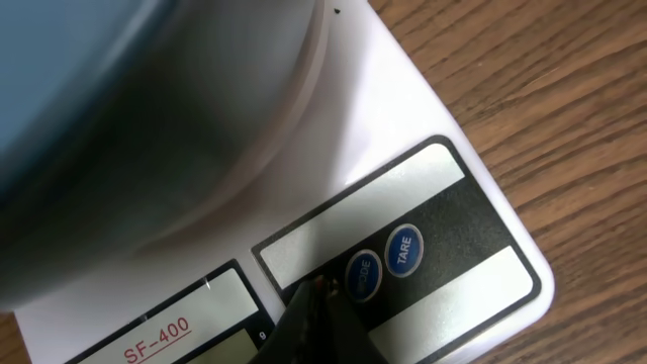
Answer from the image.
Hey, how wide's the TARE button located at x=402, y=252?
0.011m

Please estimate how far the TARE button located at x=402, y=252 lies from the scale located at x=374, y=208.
0.015m

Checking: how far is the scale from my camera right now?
0.098m

